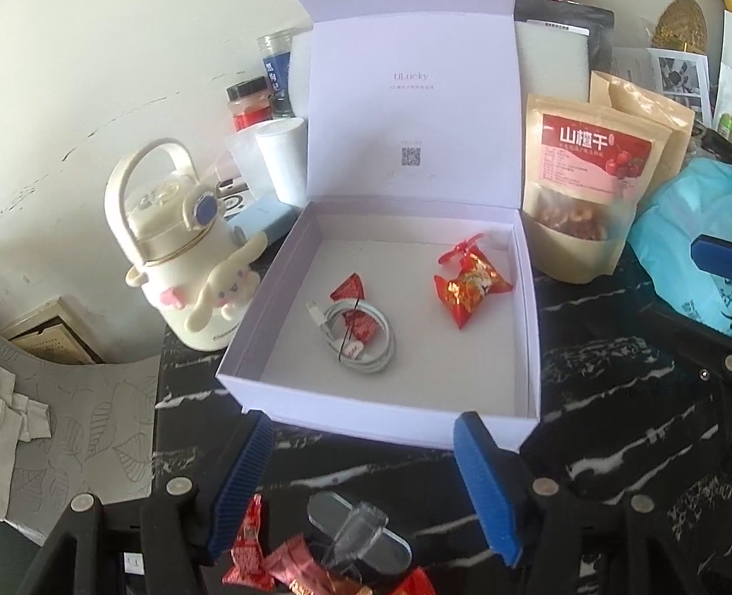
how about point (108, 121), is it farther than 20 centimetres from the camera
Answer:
yes
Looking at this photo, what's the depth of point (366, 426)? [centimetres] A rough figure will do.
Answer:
The depth is 23 centimetres.
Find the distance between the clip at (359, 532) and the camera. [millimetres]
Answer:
About 180 millimetres.
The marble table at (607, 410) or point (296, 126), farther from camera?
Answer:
Looks like point (296, 126).
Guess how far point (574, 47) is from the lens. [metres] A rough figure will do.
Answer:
It's 0.26 metres away.
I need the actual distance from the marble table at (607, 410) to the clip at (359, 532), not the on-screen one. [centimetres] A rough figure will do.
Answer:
Roughly 21 centimetres in a straight line.
